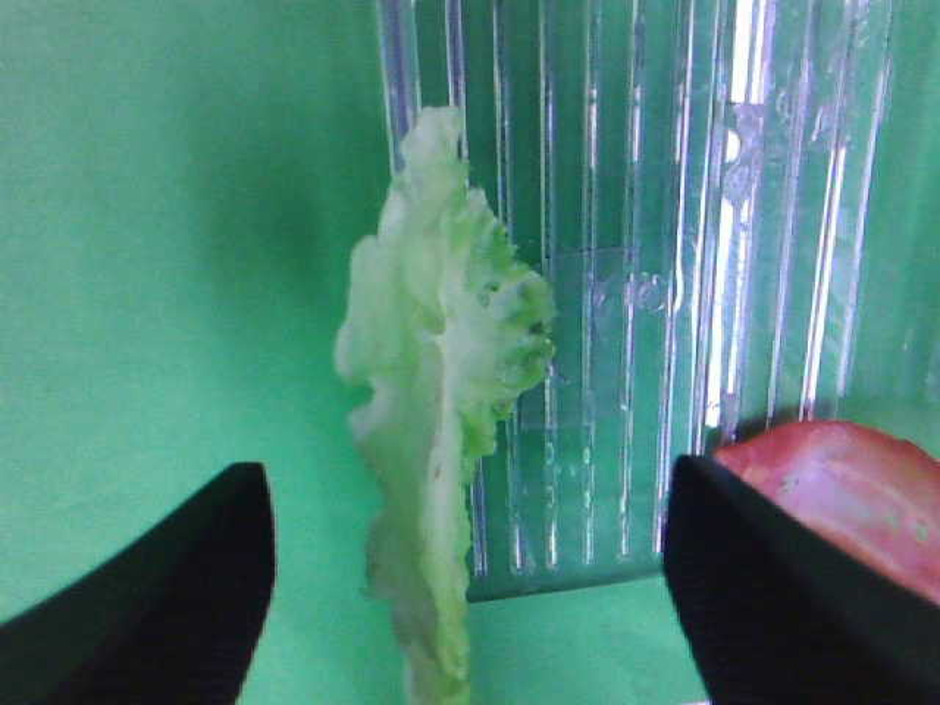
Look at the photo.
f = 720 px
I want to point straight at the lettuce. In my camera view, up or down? Up.
